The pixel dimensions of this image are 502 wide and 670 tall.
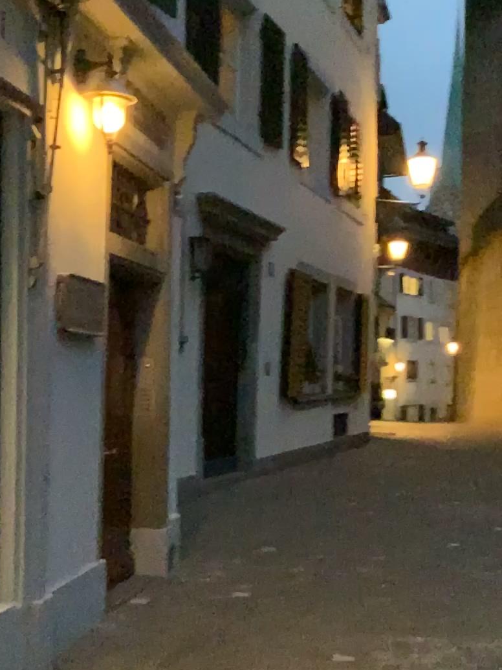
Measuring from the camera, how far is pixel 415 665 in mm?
4643

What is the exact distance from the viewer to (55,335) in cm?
497

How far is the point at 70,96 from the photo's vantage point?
16.1 ft

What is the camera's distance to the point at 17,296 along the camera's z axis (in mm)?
4349
